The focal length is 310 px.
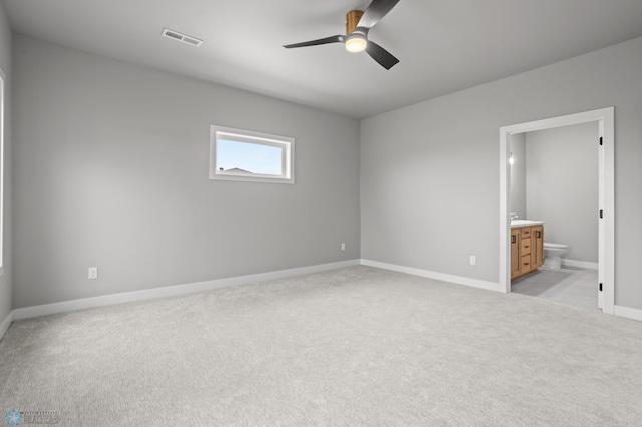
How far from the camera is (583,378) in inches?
76.4

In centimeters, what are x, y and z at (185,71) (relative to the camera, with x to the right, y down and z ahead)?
(-164, -172, 374)

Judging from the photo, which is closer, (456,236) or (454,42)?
(454,42)

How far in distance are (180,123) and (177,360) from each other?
2.82 m

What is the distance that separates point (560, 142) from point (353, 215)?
4260 millimetres

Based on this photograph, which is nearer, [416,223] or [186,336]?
[186,336]

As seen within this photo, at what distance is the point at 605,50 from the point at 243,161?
4.35m

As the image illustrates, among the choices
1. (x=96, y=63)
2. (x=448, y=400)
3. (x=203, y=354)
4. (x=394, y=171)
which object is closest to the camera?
(x=448, y=400)

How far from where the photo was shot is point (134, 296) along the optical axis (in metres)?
3.52

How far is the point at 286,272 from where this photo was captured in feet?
15.8

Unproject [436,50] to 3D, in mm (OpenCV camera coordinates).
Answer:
(1209, -1700, 3229)

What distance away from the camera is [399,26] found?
2793 millimetres

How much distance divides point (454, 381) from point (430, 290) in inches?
85.9

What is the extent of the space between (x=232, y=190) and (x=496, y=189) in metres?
3.53

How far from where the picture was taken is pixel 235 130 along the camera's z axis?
4.30 meters

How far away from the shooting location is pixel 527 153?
6.51 meters

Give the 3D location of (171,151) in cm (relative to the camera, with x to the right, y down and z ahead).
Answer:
(-183, -75, 378)

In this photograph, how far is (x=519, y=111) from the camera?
3818 millimetres

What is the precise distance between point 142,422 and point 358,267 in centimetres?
430

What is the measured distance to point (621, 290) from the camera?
3092mm

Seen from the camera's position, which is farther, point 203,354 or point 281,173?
point 281,173

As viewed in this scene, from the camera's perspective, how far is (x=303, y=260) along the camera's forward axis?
505 centimetres

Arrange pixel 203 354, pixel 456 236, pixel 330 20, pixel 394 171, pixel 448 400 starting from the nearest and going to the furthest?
pixel 448 400 < pixel 203 354 < pixel 330 20 < pixel 456 236 < pixel 394 171
